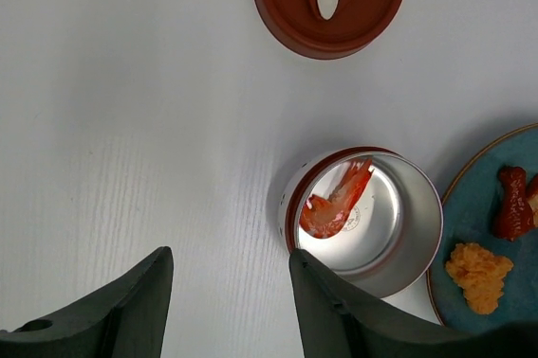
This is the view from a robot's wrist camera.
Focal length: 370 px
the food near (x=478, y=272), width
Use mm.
Approx. 48 mm.
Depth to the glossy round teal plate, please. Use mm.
Approx. 309 mm.
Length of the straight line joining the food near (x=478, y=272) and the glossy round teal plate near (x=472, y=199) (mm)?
Approx. 62 mm.
